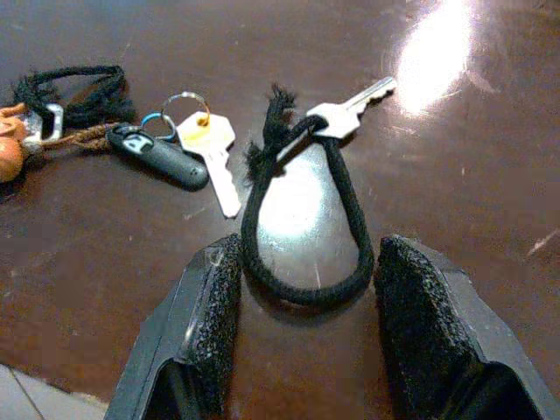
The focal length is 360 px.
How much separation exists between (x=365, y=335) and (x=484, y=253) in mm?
49

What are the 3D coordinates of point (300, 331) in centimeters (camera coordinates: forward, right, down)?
(10.3, 0.6, 3.5)

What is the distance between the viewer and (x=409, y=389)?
0.084 metres

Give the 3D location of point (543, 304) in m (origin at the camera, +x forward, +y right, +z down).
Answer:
(0.106, 0.079, 0.028)

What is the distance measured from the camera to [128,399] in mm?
61

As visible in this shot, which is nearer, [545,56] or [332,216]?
[332,216]

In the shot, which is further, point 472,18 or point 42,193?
point 472,18

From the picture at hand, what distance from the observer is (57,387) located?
0.095 metres

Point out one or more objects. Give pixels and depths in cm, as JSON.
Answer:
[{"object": "brass-coloured key", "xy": [213, 148], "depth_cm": 13.5}, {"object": "black fob", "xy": [160, 155], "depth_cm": 12.8}, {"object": "silver key", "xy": [349, 108], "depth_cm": 14.3}]

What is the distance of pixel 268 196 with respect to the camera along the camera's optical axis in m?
0.126

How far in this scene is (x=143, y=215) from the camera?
124 millimetres

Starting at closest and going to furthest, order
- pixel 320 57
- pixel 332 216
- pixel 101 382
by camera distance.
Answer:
pixel 101 382
pixel 332 216
pixel 320 57

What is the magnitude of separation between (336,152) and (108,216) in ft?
0.275

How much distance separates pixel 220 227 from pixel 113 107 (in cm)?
7.3

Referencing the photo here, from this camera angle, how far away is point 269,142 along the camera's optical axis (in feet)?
0.420

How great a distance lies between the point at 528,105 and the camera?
152mm

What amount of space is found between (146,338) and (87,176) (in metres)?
0.085

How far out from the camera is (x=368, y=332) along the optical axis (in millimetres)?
103
